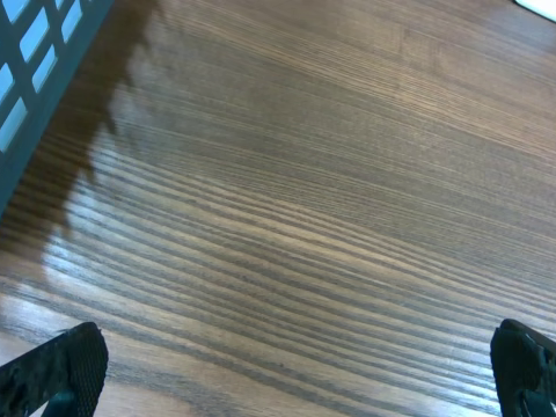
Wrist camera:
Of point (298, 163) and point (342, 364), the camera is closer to point (342, 364).
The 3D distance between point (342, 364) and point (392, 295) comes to 0.056 m.
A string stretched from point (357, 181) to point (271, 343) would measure 0.130 m.
